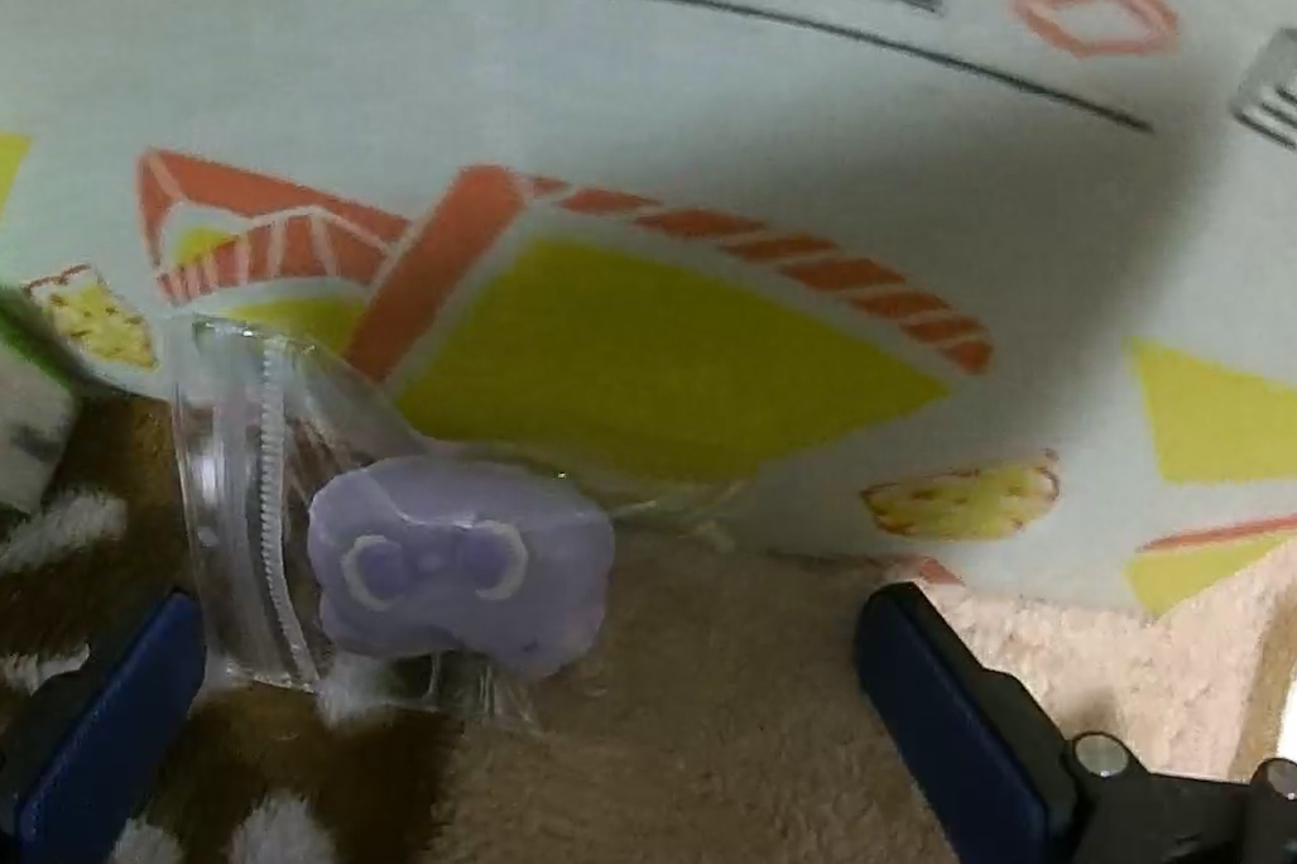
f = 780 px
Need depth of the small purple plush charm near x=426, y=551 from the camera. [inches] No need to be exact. Somewhere near 4 in.
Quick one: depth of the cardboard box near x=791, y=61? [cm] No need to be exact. The depth is 4 cm.
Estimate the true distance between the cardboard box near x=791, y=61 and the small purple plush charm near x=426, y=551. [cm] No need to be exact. About 7 cm apart.
